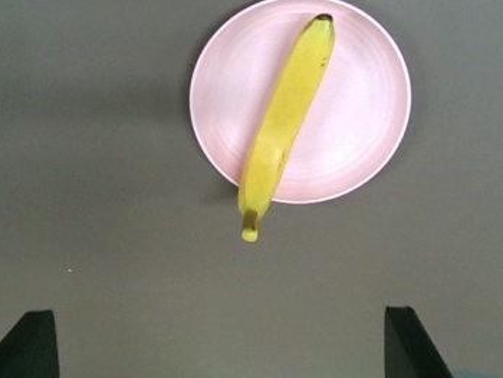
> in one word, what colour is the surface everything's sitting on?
grey
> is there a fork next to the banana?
no, there's no fork
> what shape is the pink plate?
round, like a circle
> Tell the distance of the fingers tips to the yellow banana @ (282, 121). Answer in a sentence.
The yellow banana @ (282, 121) is 337 millimeters away.
